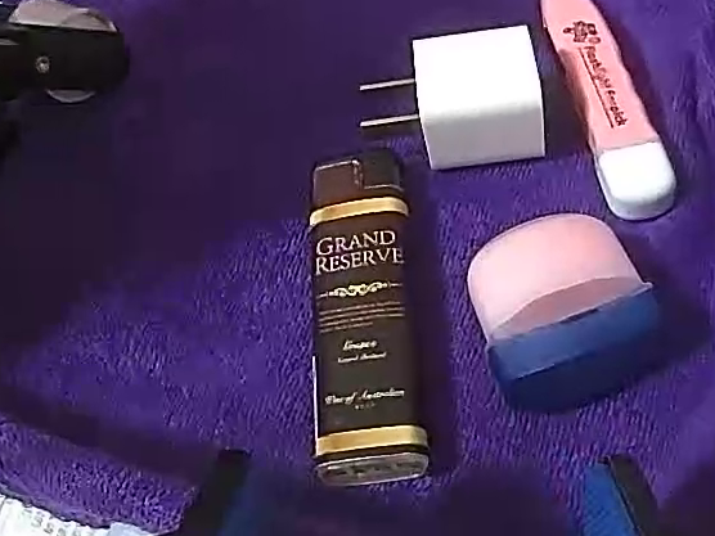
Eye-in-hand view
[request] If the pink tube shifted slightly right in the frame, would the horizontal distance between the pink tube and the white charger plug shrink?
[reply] No.
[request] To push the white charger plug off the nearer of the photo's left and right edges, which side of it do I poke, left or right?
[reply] Left.
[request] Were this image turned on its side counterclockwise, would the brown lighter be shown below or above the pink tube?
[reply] Below.
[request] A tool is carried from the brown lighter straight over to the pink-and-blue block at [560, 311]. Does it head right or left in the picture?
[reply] Right.
